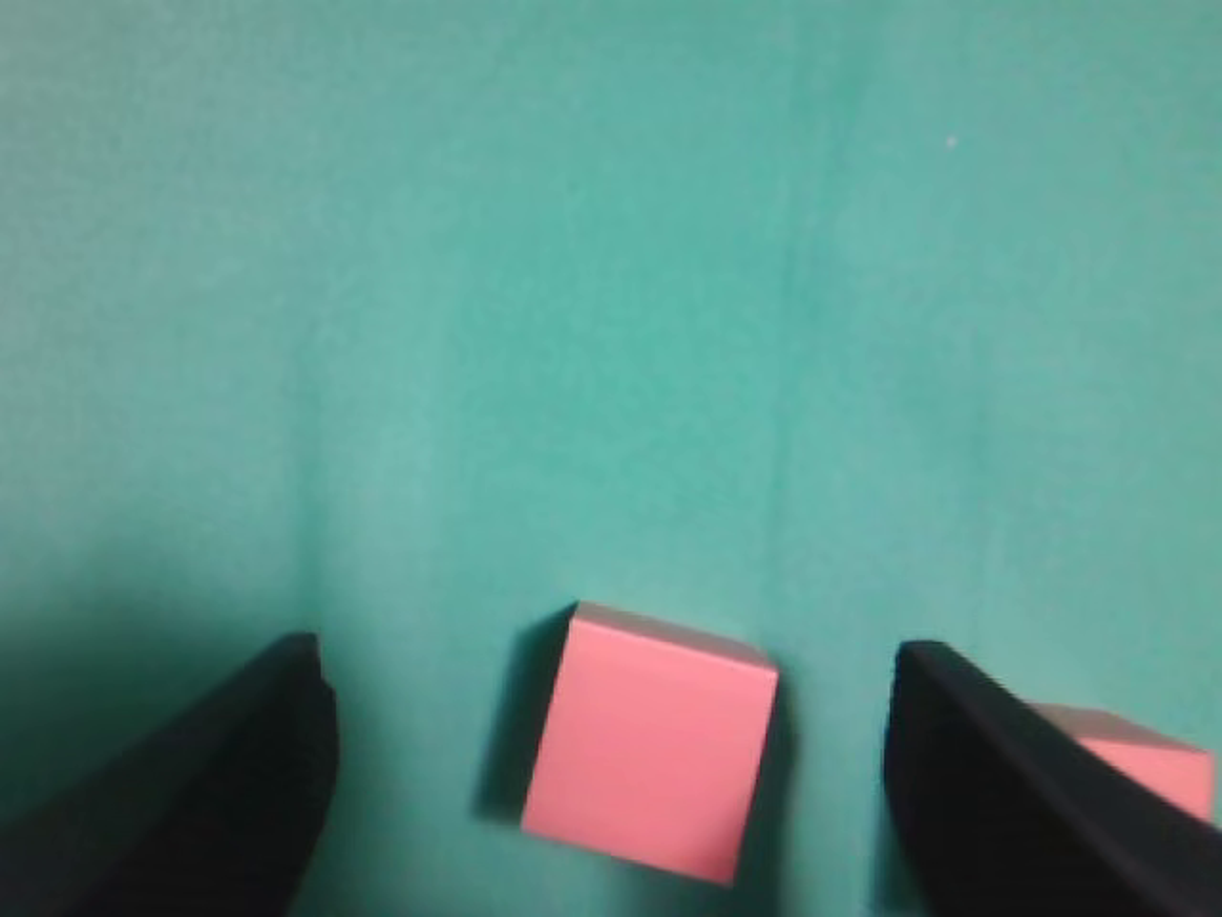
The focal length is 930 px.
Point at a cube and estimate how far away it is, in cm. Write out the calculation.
Pixel: (646, 765)
Edges: (548, 716), (757, 769)
Size in pixels = √((757 - 548)² + (769 - 716)²) = 216 px
True size ≈ 3.0 cm
Depth = focal length × true size / size in pixels = 930 × 3.0 / 216 = 12.9 cm
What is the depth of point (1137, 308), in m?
0.174
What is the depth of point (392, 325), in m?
0.178
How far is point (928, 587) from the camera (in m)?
0.169
